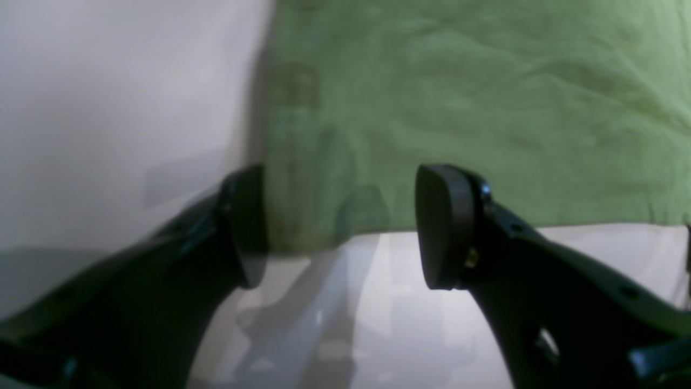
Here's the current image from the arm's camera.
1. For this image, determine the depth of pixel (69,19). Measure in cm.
Approximately 9.3 cm.
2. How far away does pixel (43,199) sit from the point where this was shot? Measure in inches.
Somewhere near 3.8 in.
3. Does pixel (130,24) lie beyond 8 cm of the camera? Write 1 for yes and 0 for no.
1
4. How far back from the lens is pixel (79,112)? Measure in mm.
Pixel (79,112) sits about 97 mm away.
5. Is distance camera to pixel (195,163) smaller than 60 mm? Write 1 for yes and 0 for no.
0
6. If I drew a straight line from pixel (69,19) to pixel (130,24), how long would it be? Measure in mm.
17 mm
